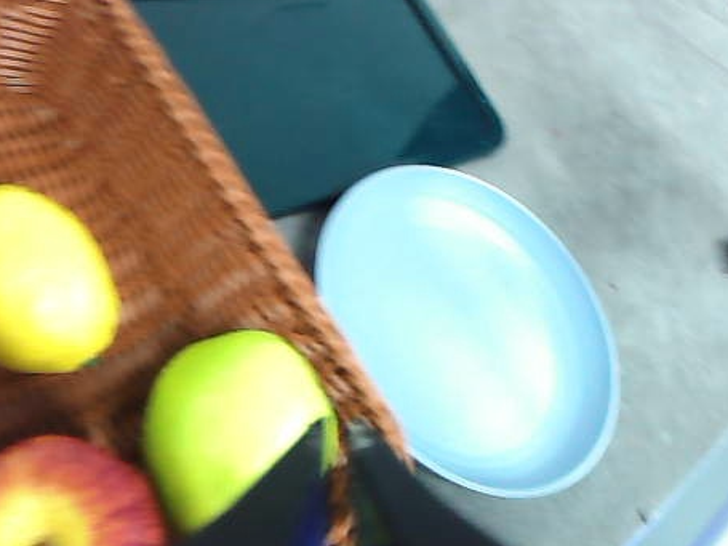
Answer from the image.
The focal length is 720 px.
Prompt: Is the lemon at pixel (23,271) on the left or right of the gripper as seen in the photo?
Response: left

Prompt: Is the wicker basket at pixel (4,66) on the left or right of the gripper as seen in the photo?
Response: left

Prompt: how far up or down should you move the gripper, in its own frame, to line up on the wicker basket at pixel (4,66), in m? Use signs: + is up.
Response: 0.052

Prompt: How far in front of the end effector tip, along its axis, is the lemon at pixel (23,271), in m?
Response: 0.126

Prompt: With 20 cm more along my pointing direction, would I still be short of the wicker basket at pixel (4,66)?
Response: Yes

